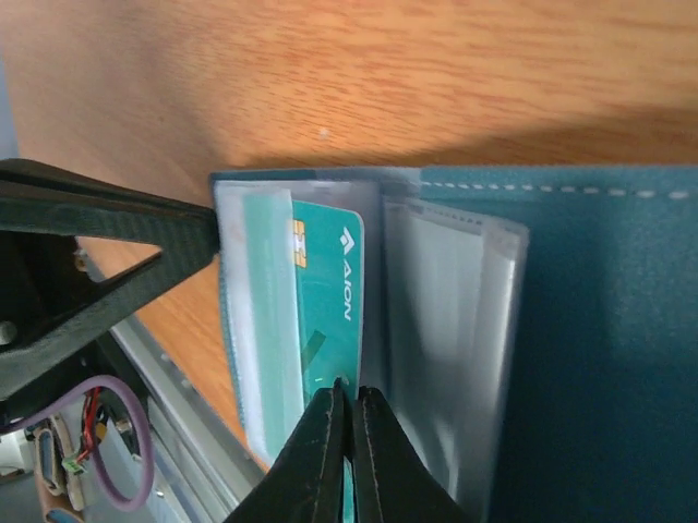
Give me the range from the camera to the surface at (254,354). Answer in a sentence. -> It's about 132 mm away.
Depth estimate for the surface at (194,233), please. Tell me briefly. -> About 138 mm from the camera.
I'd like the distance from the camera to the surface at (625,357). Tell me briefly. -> 68 mm.
